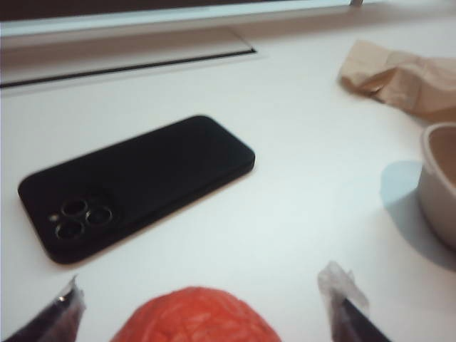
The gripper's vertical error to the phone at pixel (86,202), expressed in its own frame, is 4 centimeters down.
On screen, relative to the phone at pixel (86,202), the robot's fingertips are lower.
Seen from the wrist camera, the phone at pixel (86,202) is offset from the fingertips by 9 centimeters left.
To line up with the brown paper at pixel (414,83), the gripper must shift right.
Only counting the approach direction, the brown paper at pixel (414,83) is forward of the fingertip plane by 30 centimeters.
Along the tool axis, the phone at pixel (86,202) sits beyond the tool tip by 11 centimeters.
